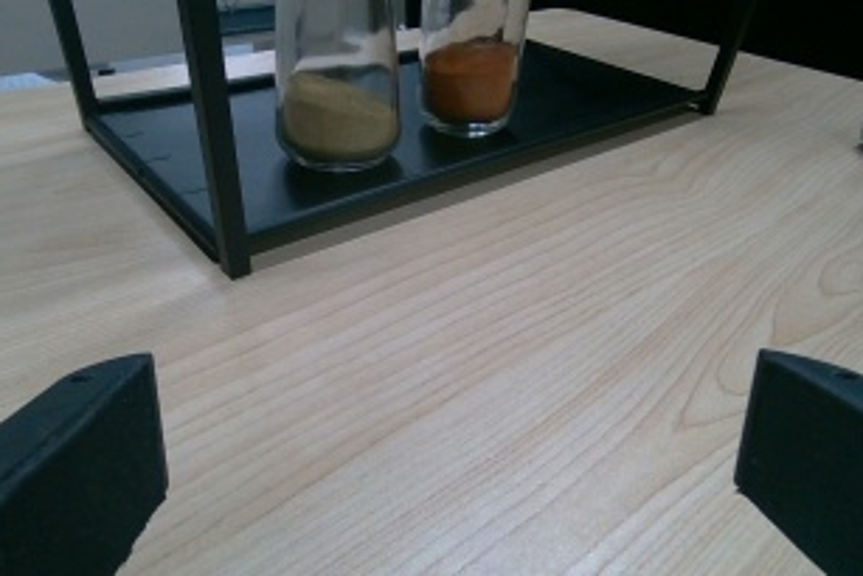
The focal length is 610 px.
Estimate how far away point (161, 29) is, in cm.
146.7
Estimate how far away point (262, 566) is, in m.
0.180
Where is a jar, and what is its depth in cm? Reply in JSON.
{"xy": [338, 43], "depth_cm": 30.5}
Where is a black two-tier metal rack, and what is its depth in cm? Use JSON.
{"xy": [209, 172], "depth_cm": 26.0}
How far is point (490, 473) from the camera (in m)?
0.209
